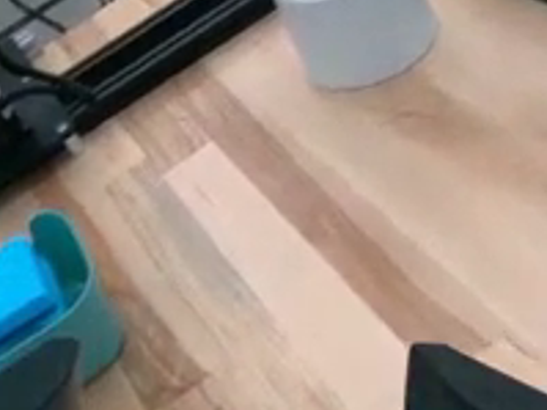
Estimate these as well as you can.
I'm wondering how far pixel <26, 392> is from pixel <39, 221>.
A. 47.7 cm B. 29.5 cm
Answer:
A
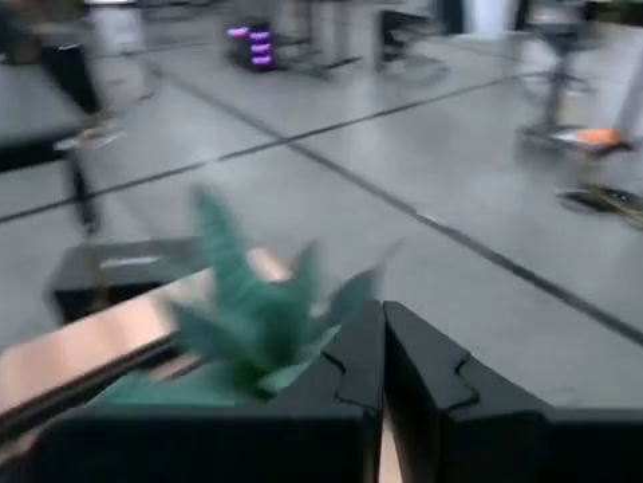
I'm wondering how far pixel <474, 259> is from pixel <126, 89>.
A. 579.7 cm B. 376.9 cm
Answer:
B
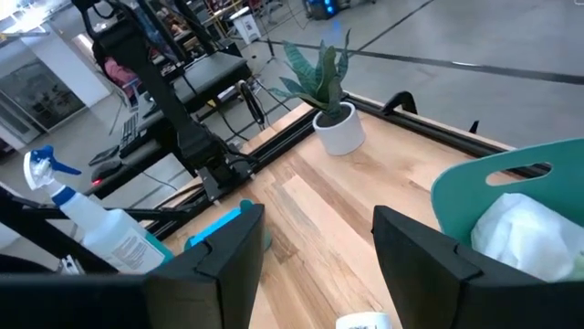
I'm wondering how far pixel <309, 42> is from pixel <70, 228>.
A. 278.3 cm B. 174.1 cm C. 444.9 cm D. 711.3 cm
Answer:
C
